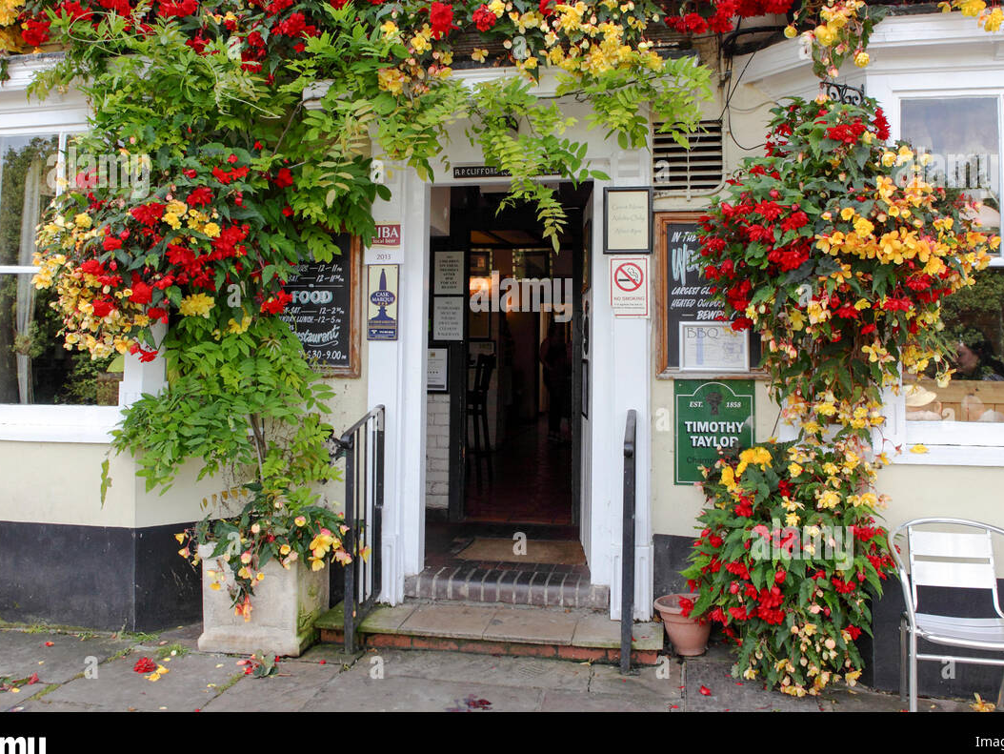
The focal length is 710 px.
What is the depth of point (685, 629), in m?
3.793
